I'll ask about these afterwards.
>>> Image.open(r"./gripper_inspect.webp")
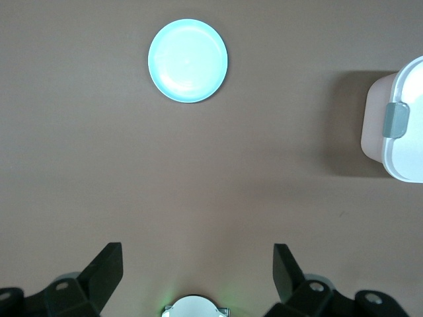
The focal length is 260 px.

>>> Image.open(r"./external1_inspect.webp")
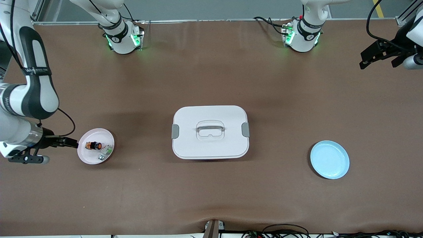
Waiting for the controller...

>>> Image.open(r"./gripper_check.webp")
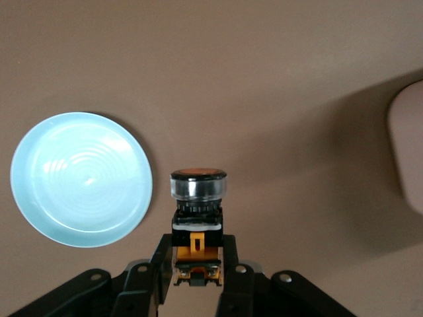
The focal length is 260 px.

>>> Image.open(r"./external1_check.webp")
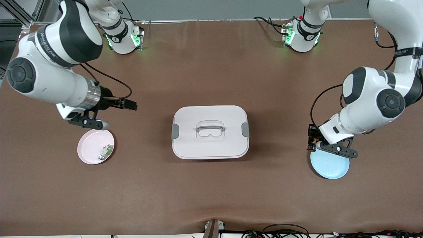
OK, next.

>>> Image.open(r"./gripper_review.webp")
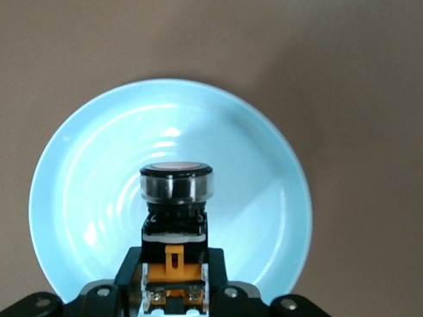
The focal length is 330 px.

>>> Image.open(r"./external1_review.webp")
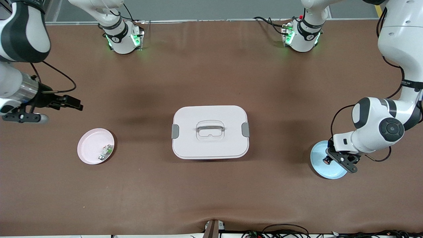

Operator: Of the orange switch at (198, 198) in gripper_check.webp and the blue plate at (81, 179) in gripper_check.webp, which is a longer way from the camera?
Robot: blue plate
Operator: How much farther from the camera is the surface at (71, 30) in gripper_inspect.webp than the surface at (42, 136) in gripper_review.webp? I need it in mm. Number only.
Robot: 374
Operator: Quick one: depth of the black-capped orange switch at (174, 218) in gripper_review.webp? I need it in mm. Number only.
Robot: 145
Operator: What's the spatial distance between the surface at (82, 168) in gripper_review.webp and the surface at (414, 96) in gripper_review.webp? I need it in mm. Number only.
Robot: 227
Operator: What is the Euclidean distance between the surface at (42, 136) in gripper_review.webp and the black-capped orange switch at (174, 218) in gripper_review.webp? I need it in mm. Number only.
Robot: 139
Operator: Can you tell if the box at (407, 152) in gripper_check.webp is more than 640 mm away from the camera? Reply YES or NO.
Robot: NO.
